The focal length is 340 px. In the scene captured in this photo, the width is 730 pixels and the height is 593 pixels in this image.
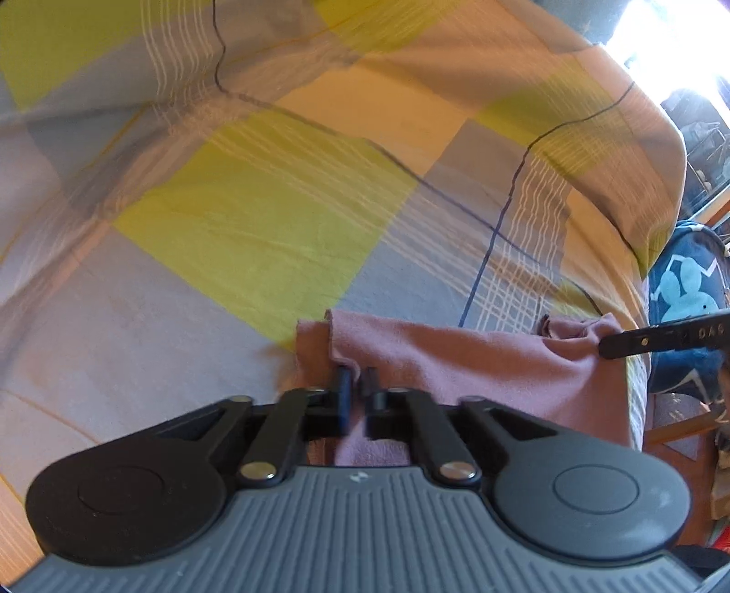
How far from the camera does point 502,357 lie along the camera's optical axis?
0.177 meters

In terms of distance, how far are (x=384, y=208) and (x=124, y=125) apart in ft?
0.623

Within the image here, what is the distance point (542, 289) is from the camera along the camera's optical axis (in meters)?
0.250

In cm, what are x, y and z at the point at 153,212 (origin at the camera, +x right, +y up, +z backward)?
(-12.5, 4.8, -17.9)

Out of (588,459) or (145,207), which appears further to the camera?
(145,207)

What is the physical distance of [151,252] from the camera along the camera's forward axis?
169 millimetres

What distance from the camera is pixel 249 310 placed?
0.576ft

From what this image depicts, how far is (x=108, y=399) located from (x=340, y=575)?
0.507ft

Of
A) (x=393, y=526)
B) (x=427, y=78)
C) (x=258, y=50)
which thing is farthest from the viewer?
(x=427, y=78)

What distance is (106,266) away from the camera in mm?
156

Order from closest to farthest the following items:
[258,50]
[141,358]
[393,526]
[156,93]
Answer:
[393,526], [141,358], [156,93], [258,50]

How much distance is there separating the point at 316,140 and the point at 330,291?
0.418 ft

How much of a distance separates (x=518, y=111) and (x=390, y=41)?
167 mm

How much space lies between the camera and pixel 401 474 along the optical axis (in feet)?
0.198

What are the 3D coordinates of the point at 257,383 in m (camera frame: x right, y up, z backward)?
(-0.050, -0.046, -0.161)

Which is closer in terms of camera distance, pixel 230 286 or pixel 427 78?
pixel 230 286

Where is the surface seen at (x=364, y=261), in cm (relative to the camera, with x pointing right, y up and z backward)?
(0.4, 1.8, -21.2)

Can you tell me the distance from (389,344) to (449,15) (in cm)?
36.2

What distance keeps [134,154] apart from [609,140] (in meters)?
0.494

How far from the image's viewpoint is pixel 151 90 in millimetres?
167

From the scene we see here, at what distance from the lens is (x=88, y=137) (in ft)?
0.438

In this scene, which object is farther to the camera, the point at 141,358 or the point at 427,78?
the point at 427,78

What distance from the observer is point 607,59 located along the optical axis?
9.95 inches
